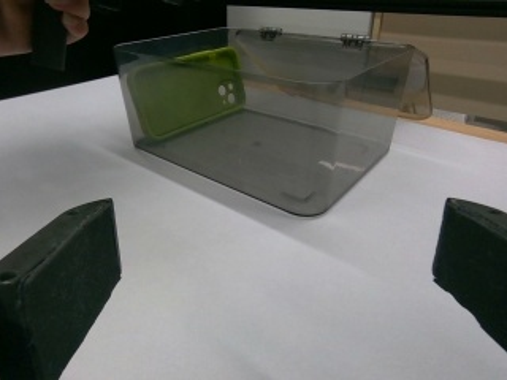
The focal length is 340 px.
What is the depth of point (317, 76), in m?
0.377
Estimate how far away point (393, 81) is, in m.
0.277
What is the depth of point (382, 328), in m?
0.175
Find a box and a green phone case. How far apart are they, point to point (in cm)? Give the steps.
Box: pixel (265, 106), depth ≈ 22.8 cm
Green phone case: pixel (187, 91), depth ≈ 27.1 cm
Difference in the image plane ≈ 6.3 cm
Depth difference = 27.1 − 22.8 = 4.3 cm
Straight-line distance = √(difference in the image plane² + depth difference²) = √(6.3² + 4.3²) = 7.6 cm
